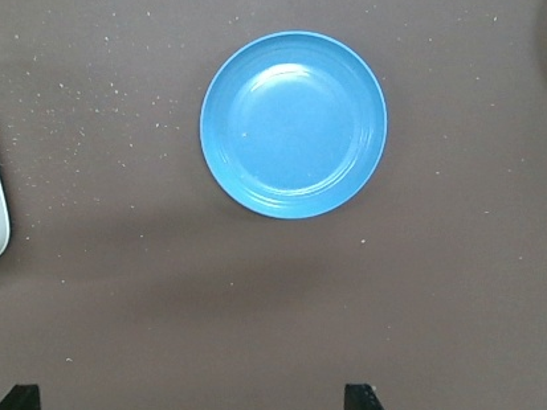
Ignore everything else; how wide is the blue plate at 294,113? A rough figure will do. 20 centimetres
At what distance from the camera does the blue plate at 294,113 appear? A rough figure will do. 55 centimetres
